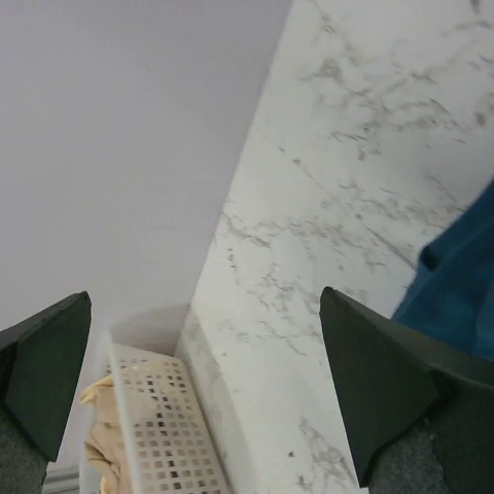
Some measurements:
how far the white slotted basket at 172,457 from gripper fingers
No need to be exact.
Around 30 centimeters to the white slotted basket at 172,457.
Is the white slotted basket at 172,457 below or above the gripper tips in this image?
The white slotted basket at 172,457 appears below the gripper tips in the image.
